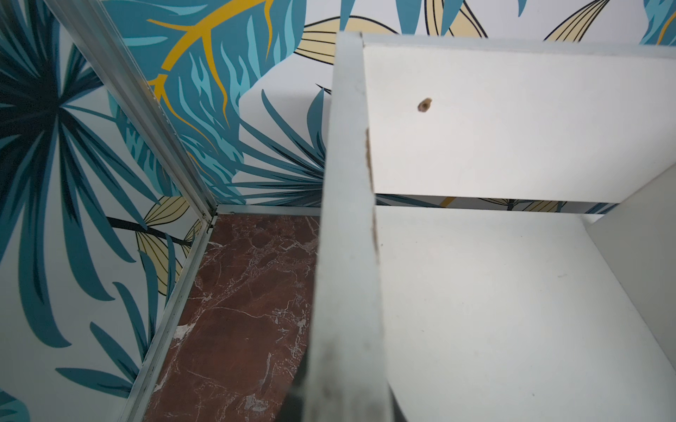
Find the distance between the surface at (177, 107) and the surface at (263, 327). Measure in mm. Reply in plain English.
It's about 344 mm.
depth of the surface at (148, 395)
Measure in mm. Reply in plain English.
I'd estimate 325 mm.
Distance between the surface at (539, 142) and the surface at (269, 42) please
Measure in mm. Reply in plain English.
I'd say 301 mm.
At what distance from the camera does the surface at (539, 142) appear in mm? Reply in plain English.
It's roughly 126 mm from the lens.
